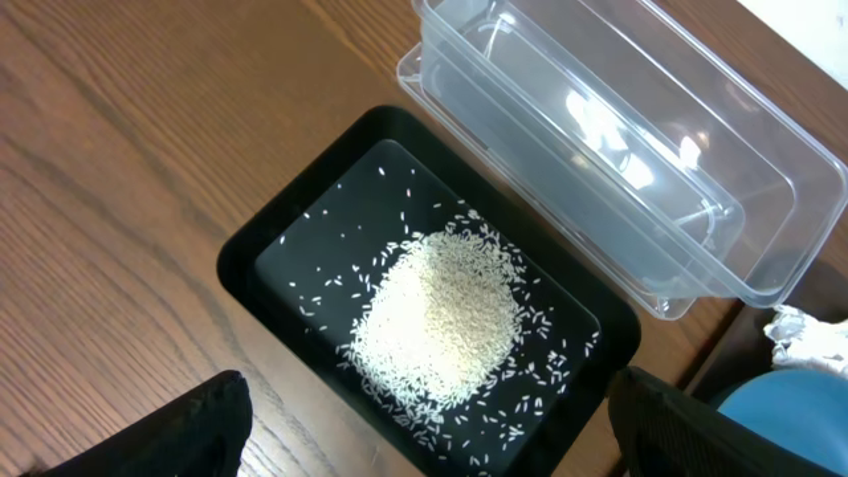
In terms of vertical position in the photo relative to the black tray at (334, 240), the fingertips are further down.
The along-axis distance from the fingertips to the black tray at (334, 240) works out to 0.237 m.
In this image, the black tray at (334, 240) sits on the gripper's left.
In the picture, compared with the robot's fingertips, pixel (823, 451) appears lower.
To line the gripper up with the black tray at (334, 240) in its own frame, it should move 0.074 m to the left and 0.080 m down.
